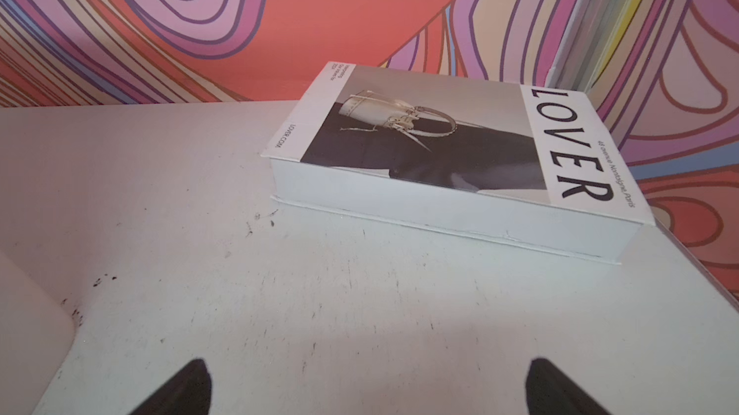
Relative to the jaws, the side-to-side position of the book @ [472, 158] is 2.9 inches right.
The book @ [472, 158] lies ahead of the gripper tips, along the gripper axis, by 6.8 inches.
